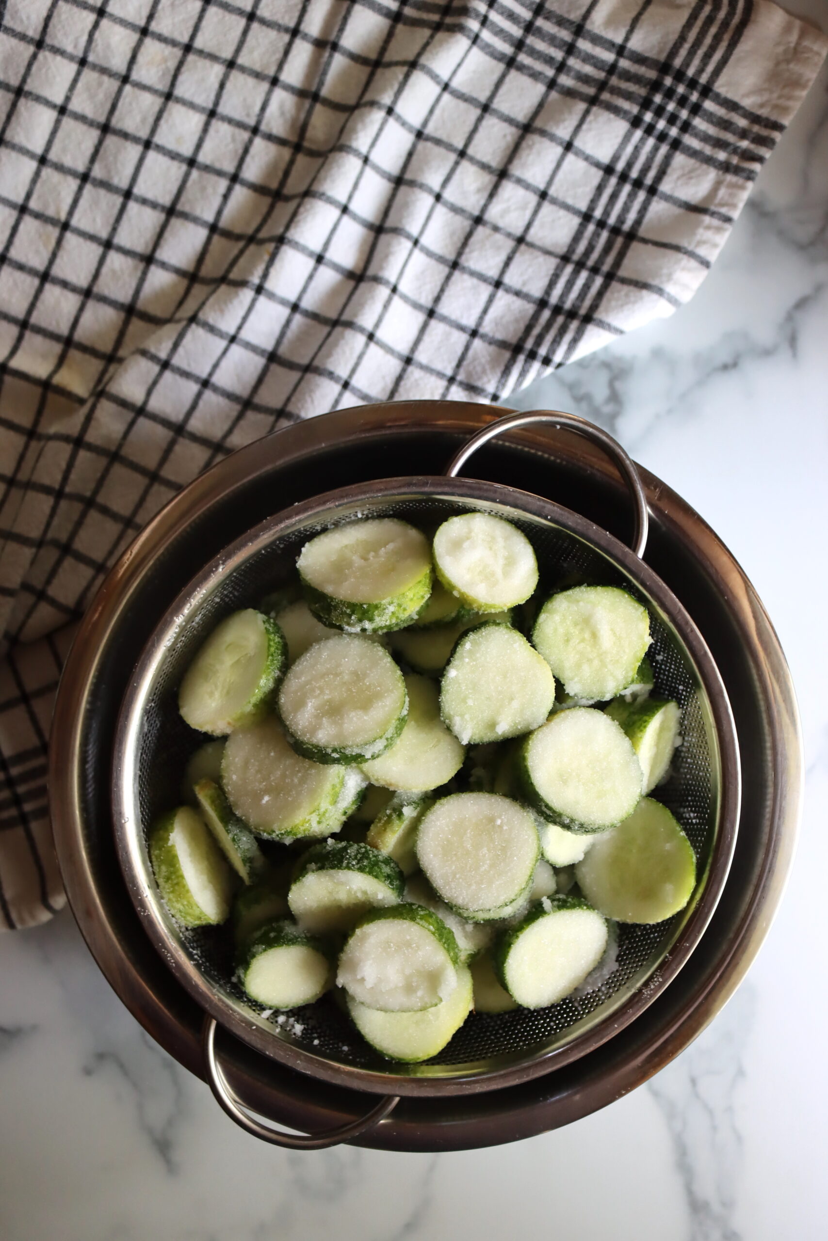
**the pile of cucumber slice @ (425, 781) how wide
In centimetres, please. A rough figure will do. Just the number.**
19

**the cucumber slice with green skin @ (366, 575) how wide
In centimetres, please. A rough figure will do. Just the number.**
5

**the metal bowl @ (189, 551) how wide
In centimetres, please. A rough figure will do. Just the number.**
26

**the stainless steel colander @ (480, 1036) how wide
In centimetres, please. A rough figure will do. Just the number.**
22

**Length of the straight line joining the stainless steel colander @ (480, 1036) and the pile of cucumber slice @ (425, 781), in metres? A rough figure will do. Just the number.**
0.10

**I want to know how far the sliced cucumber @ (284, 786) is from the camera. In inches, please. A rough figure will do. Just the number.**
18

